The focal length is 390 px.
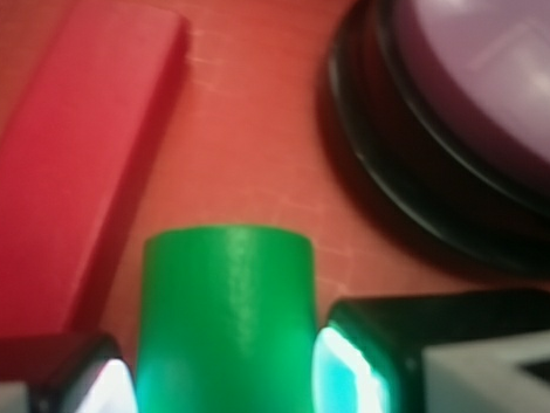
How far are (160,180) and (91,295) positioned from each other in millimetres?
30

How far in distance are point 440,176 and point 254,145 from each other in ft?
0.134

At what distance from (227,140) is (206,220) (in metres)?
0.020

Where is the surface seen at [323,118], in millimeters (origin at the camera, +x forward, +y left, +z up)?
(98, -12, 22)

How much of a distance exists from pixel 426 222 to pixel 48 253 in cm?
7.5

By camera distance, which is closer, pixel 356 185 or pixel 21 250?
pixel 21 250

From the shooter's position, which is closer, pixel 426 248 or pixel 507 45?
pixel 507 45

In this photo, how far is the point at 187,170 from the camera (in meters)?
0.089

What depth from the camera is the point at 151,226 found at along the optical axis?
0.275 ft

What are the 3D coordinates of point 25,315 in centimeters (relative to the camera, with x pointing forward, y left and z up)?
(6.2, 4.4, -1.9)

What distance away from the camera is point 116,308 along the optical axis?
7.8 centimetres

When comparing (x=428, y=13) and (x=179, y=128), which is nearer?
(x=428, y=13)

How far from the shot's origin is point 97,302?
74 mm

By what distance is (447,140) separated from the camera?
0.236 feet

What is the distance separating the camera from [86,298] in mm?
67

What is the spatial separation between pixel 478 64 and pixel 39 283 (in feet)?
0.281

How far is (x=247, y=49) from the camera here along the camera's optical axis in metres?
0.101

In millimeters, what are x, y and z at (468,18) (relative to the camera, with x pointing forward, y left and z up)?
(70, -34, 33)

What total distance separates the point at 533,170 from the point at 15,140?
0.095 metres

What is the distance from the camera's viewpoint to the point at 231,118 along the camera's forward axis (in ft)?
0.310

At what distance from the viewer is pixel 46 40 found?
9.6 centimetres
